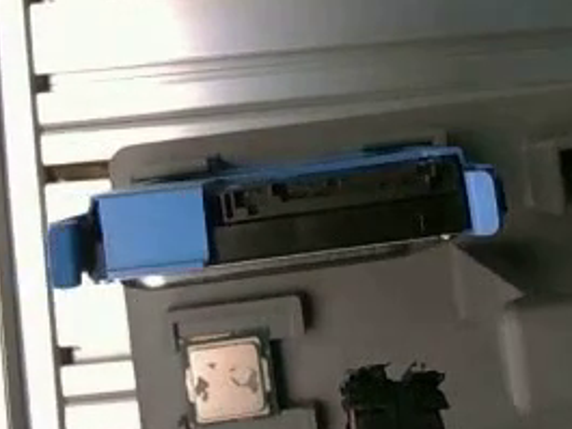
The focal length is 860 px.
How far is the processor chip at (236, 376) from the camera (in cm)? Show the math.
Physical size ≈ 3.5 cm
Edge pixels: (186, 383), (271, 372)
Apparent size = √((271 - 186)² + (383 - 372)²) = 86 px
Depth = focal length × physical size / apparent size = 860 × 3.5 / 86 = 35.0 cm
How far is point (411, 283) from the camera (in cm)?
36.5
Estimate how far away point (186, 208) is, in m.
0.21
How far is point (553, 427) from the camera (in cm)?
36.5
